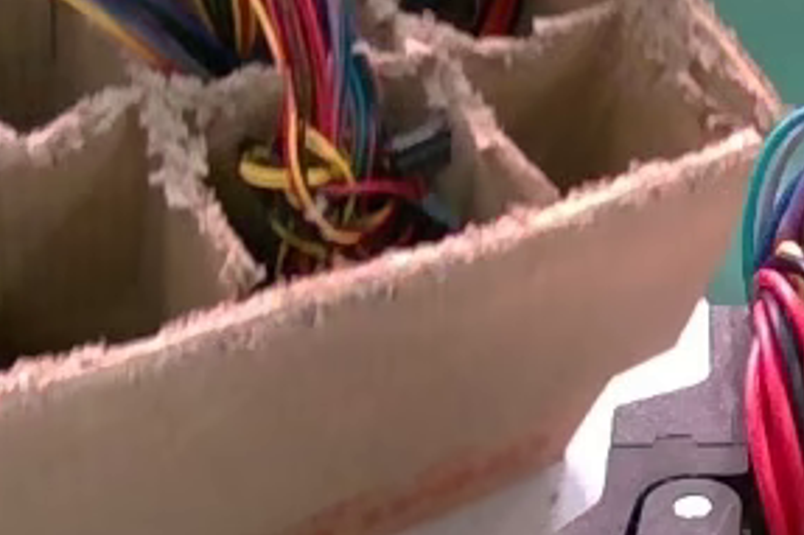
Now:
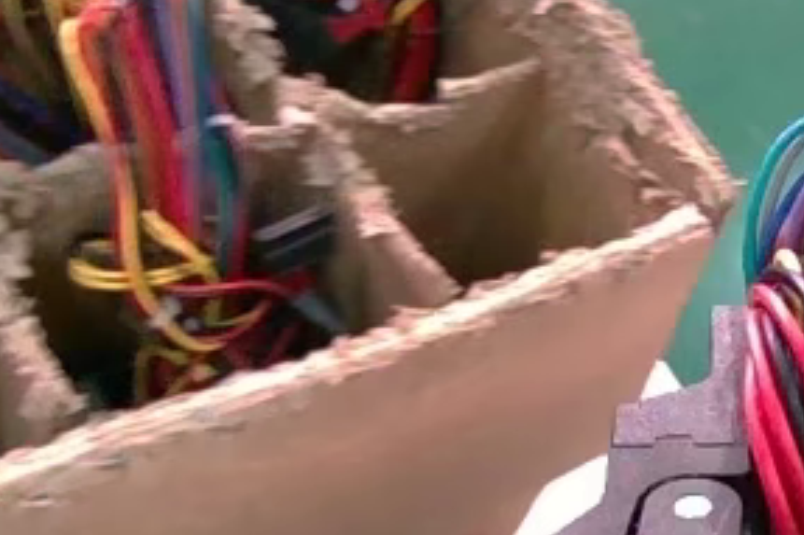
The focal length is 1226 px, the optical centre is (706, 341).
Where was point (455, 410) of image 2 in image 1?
[551, 299]
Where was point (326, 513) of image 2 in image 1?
[438, 388]
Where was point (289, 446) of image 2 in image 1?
[425, 318]
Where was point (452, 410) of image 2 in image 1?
[548, 299]
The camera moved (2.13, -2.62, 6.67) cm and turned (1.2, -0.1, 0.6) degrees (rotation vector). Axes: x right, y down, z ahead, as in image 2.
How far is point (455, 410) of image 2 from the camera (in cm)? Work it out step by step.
In image 1: (551, 299)
Lens distortion: small
Corrected for the turn = (551, 299) rotated by (-1.2, 0.1, -0.6) degrees = (553, 326)
Parallax in x = 553 - 455 = 98 px
Pixels from centre = 553 - 706 = -153 px
Depth = (focal length * move right - pixels from centre * move ahead) / parallax = (1226 * 2.13 - (-153) * 6.67) / 98 = (2611.38 - (-1020.51)) / 98 = 3631.89 / 98 = 37.1 cm
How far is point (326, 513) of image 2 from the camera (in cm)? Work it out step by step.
In image 1: (438, 388)
Lens distortion: small
Corrected for the turn = (438, 388) rotated by (-1.2, 0.1, -0.6) degrees = (441, 417)
Parallax in x = 441 - 326 = 115 px
Pixels from centre = 441 - 706 = -265 px
Depth = (focal length * move right - pixels from centre * move ahead) / parallax = (1226 * 2.13 - (-265) * 6.67) / 115 = (2611.38 - (-1767.55)) / 115 = 4378.93 / 115 = 38.1 cm
